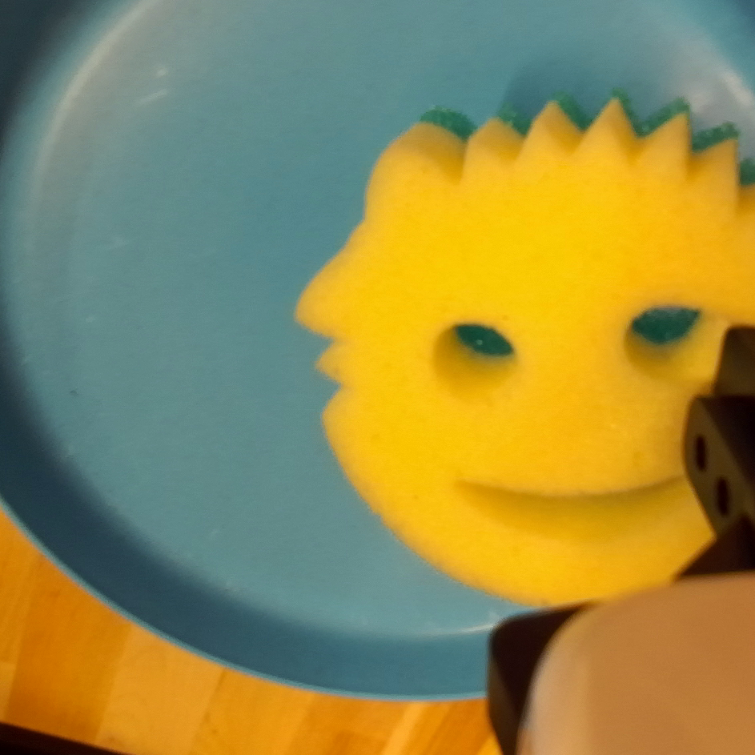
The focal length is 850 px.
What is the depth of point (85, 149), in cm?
21.6
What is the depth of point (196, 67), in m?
0.206
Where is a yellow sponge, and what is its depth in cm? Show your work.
Position in the image: (553, 265)
Edges: (420, 554), (685, 114)
Span in pixels = √((685 - 420)² + (554 - 114)²) = 514 px
Real span ≈ 9.8 cm
Distance = focal length · real span / span in pixels = 850 · 9.8 / 514 = 16.2 cm
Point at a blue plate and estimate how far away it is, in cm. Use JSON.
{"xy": [158, 118], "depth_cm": 21.2}
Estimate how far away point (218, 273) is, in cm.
23.3
